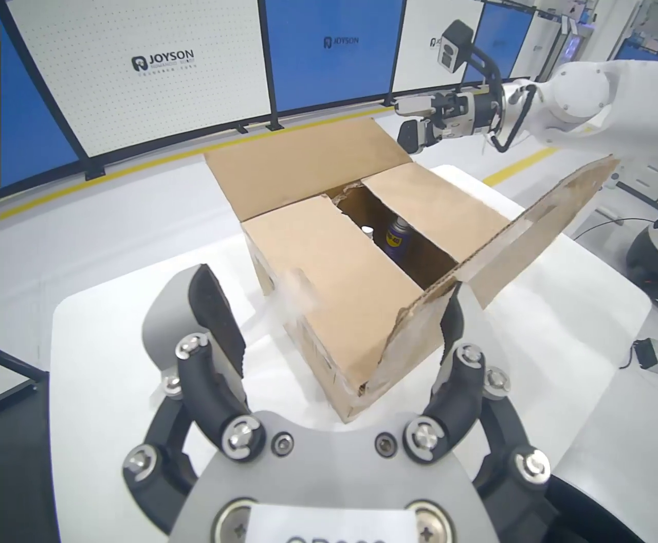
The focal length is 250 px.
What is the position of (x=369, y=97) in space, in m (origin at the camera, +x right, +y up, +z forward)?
(0.378, 1.953, 2.679)

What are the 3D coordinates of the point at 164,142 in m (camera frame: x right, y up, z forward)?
(-1.367, 1.044, 1.890)

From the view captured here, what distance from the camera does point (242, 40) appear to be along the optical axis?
173.2 centimetres

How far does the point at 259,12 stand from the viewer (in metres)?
1.67

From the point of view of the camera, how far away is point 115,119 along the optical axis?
1605mm

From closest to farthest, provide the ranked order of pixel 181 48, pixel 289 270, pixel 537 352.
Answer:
pixel 289 270, pixel 537 352, pixel 181 48

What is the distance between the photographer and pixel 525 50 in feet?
10.90

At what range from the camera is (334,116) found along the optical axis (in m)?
2.52

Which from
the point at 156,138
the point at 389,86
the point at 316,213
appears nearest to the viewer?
the point at 316,213

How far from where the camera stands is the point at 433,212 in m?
0.32

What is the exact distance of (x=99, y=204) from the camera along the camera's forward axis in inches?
59.76

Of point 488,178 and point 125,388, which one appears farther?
point 488,178

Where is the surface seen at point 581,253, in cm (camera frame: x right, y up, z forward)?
(55.8, 4.4, 52.4)

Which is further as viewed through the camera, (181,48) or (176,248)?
(181,48)

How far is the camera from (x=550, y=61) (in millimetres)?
3594

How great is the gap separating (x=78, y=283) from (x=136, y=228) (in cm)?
41.7

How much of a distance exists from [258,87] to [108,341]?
7.799ft

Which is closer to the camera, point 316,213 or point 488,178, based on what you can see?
point 316,213

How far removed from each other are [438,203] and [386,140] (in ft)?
0.56

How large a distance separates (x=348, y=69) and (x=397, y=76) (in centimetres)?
66.9

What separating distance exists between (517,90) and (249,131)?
2421 millimetres

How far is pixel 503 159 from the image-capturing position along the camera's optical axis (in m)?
2.13

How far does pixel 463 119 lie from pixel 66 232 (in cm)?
205.3
